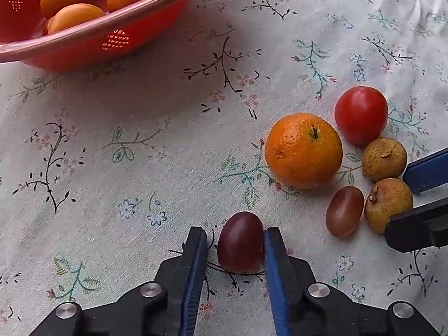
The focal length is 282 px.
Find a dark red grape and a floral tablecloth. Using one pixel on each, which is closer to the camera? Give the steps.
Dark red grape: at (241, 241), depth ≈ 11.5 cm
Floral tablecloth: at (151, 156), depth ≈ 14.3 cm
Depths: 11.5 < 14.3
Answer: dark red grape
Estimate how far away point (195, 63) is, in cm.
16.9
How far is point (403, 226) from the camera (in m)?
0.103
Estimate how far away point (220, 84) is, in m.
0.165
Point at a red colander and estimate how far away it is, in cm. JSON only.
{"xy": [14, 45], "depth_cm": 9.7}
